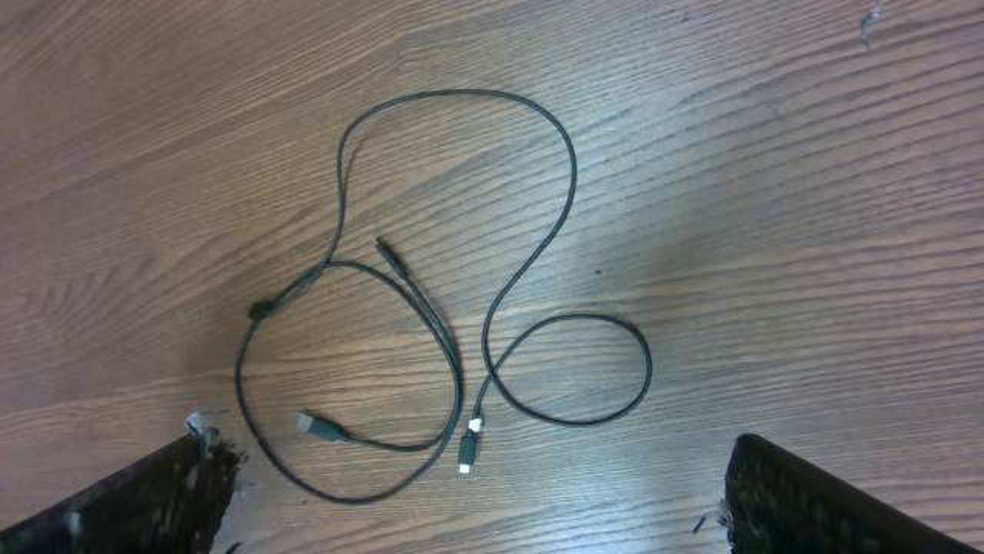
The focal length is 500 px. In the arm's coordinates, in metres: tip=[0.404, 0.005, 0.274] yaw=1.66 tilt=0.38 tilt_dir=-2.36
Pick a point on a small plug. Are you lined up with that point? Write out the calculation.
Small plug: at (323, 428)
Where the gripper would land: (584, 270)
Gap right in the picture ≈ -0.220 m
Gap up in the picture ≈ -0.148 m
Picture right, in the arm's axes = (cos(yaw), sin(yaw)) = (cos(1.66), sin(1.66)) = (-0.089, 0.996)
Picture up, in the arm's axes = (-sin(yaw), cos(yaw)) = (-0.996, -0.089)
Move = gap right * picture right + gap up * picture up = -0.220 * (-0.089, 0.996) + (-0.148) * (-0.996, -0.089) = (0.167, -0.206) m
New position = tip + move = (0.404, 0.005) + (0.167, -0.206) = (0.571, -0.201) m
Distance to move = sqrt(0.167^2 + (-0.206)^2) = 0.265 m
Lined up (within 0.02 m)? 0.265 >= 0.02, so no
